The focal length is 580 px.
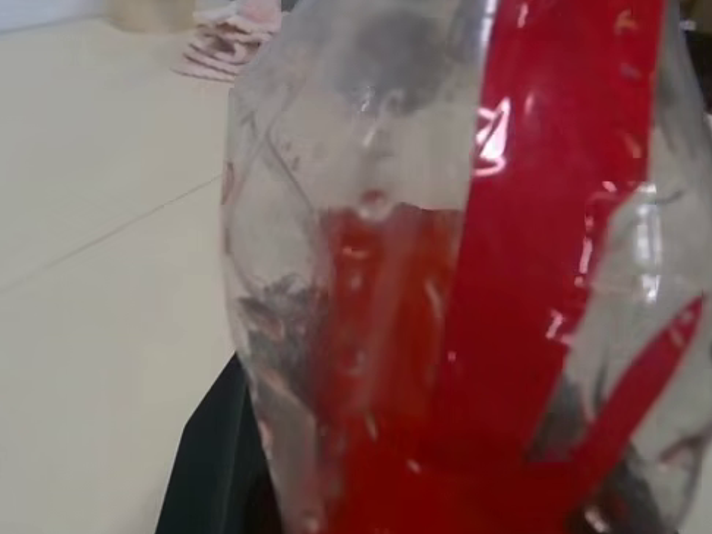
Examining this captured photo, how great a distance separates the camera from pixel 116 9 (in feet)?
2.149

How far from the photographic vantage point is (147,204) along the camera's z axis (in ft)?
1.146

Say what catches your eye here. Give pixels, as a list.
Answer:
- red-orange drink (446, 514)
- small clear bottle (476, 267)

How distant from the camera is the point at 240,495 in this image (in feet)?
0.210

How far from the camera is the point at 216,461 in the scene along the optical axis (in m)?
0.066

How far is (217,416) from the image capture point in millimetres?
72

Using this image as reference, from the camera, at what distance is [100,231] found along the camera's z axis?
321mm

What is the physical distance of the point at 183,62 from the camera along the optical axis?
0.573 metres
